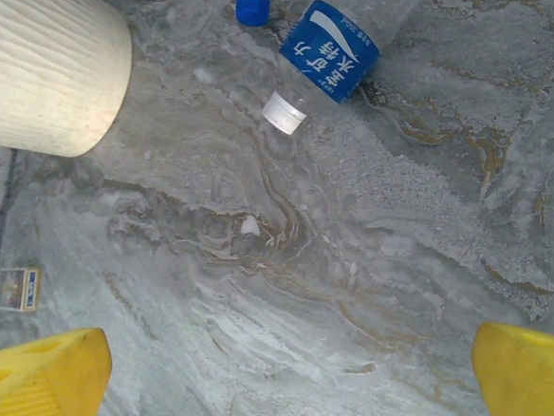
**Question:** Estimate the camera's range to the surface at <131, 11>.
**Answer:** 0.50 m

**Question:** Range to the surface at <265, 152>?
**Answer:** 0.34 m

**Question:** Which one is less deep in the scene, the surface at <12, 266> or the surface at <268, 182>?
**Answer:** the surface at <268, 182>

